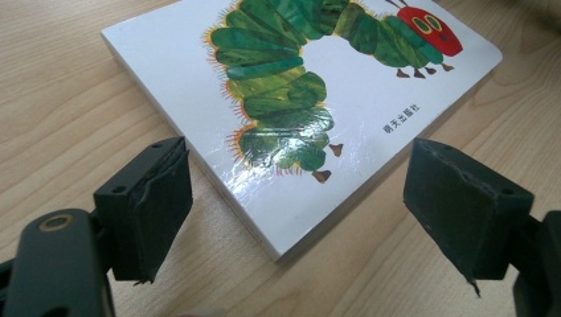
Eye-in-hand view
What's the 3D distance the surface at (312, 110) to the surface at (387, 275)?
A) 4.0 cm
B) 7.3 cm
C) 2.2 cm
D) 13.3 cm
B
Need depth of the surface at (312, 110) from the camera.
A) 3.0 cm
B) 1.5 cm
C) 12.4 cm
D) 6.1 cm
C
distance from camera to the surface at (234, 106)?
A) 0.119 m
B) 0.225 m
A
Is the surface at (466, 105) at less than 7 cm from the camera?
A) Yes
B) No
B
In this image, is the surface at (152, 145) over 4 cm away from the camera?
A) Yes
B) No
A
